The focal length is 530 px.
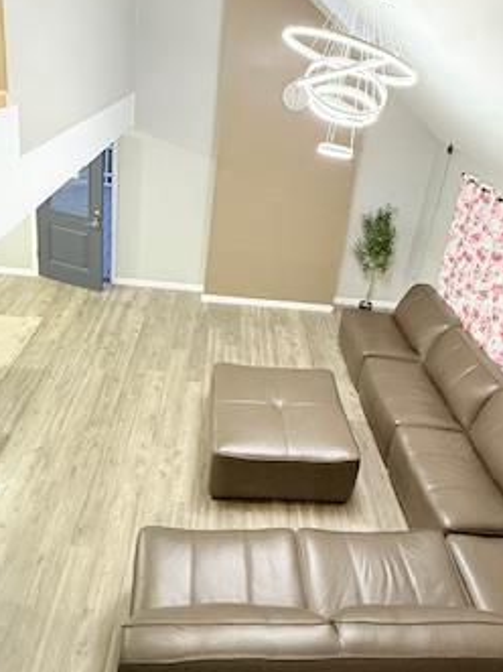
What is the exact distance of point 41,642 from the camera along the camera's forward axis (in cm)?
285

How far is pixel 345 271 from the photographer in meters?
5.88

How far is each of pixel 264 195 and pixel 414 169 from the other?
62.5 inches

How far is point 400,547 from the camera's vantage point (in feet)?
9.71

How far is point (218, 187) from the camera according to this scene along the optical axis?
5351 millimetres

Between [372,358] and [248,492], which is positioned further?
[372,358]

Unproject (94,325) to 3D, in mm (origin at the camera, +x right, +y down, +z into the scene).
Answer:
(-1546, -156, 5242)

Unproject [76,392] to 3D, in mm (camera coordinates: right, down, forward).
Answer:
(-1404, 397, 4370)

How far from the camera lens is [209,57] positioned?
4.72 m

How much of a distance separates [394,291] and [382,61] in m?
4.22

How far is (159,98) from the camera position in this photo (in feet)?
16.2

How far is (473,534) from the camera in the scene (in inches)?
123

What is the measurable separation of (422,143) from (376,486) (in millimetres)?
3336

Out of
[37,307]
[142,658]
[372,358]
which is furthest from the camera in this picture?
[37,307]

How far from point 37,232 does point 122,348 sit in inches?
70.5

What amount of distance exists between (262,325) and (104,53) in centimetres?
309

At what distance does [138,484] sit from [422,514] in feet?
5.82

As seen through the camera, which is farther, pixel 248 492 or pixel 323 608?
pixel 248 492

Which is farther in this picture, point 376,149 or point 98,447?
point 376,149

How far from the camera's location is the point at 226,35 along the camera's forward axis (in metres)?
4.57

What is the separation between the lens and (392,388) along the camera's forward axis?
4113 mm

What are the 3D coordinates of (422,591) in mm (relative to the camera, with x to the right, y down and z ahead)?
(813, 1161, 2795)

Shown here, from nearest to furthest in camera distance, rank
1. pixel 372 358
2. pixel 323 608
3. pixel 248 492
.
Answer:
pixel 323 608, pixel 248 492, pixel 372 358
